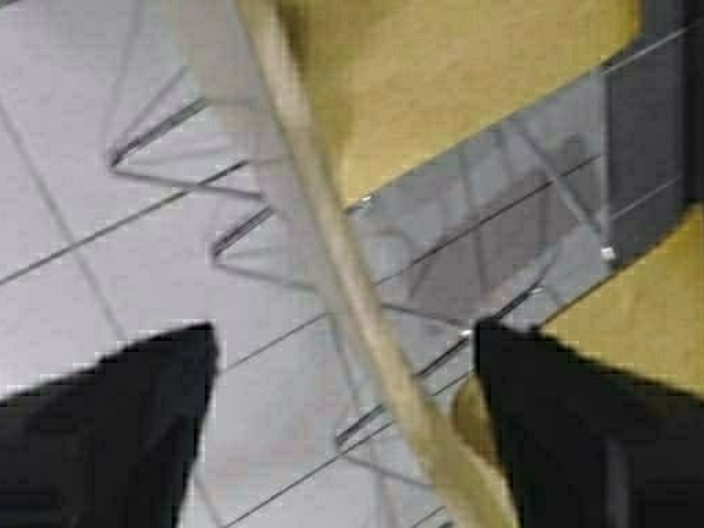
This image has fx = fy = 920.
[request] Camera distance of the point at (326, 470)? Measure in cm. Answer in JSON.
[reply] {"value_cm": 135.1}
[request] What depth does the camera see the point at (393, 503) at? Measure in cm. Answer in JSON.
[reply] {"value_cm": 145.8}
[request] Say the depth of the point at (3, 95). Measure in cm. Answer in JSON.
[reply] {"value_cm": 91.2}
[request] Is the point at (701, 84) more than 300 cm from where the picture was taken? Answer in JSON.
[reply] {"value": false}
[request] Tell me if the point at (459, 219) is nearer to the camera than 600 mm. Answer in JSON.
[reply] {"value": false}
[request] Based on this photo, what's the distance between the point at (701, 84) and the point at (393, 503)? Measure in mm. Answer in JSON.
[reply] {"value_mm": 819}
